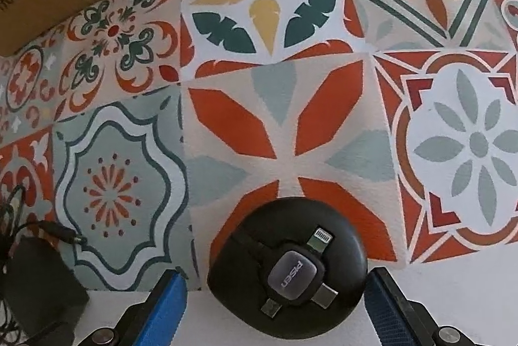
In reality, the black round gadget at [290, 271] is 5 centimetres wide.
